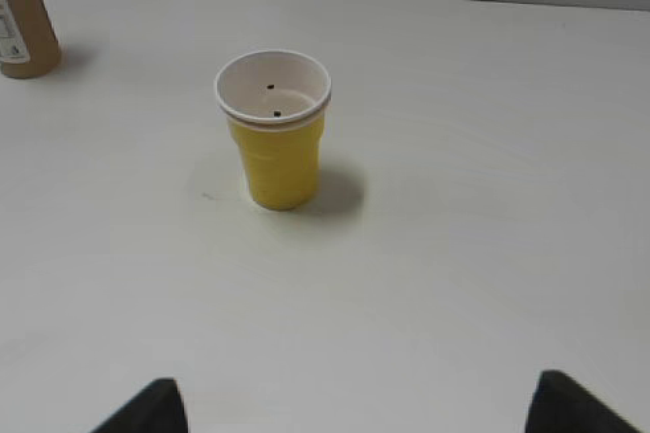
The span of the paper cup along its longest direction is 9.8 cm.
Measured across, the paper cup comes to 5.8 cm.
